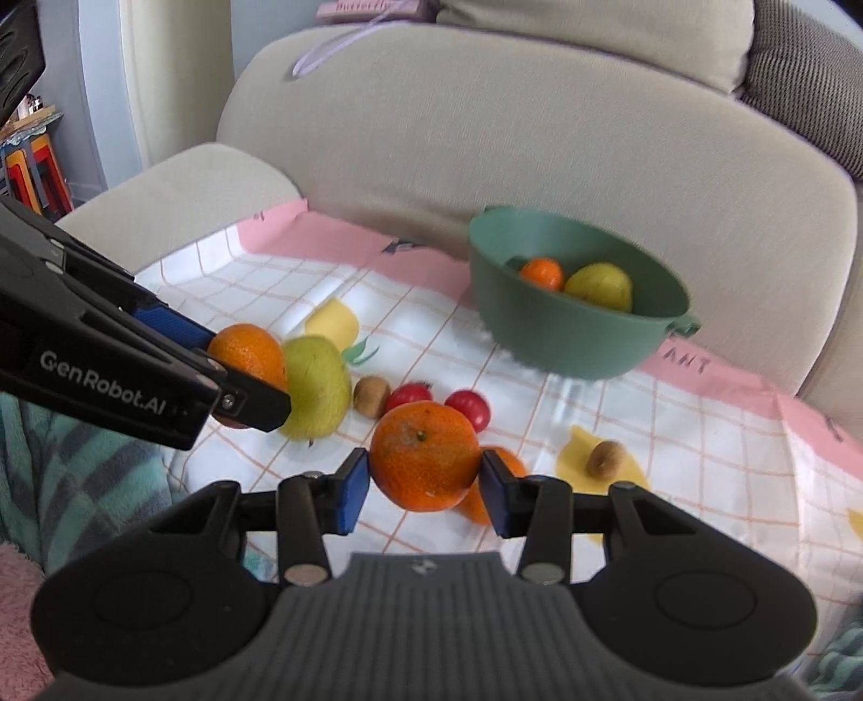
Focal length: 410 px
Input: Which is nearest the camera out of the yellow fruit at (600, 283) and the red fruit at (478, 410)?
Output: the red fruit
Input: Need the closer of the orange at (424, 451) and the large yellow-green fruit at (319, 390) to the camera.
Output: the orange
